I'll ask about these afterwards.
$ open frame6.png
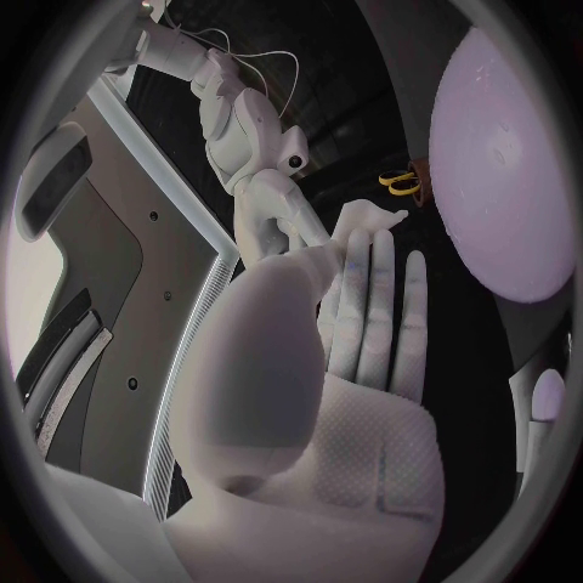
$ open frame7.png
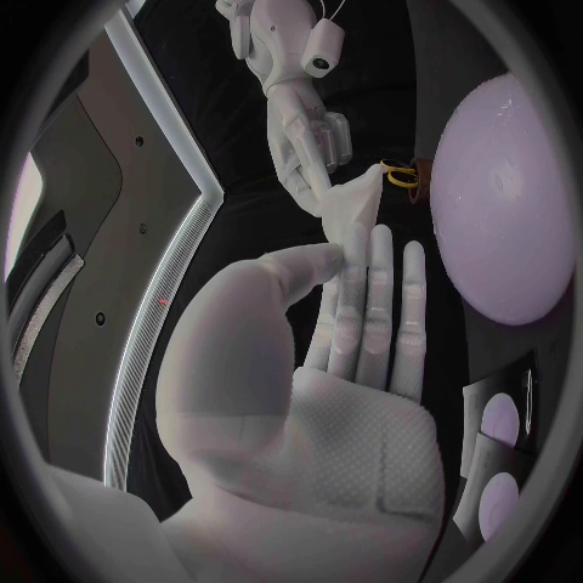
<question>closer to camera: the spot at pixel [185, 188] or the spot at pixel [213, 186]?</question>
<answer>The spot at pixel [185, 188].</answer>
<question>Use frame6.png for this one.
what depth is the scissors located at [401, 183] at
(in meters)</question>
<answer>0.257 meters.</answer>
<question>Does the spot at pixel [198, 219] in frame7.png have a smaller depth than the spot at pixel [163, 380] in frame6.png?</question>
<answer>No.</answer>
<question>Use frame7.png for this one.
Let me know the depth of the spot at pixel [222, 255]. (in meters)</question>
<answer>1.031 meters.</answer>
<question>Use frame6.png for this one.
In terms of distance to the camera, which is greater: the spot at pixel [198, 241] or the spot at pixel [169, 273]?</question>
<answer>The spot at pixel [198, 241].</answer>
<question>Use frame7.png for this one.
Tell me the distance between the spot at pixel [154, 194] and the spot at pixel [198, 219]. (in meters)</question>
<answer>0.403 meters.</answer>
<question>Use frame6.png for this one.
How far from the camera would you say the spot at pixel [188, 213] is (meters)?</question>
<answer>1.225 meters.</answer>
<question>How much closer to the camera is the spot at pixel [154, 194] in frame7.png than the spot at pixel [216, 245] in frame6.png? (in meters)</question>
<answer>0.493 meters.</answer>
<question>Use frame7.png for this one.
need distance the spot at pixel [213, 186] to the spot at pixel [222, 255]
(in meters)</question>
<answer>0.643 meters.</answer>
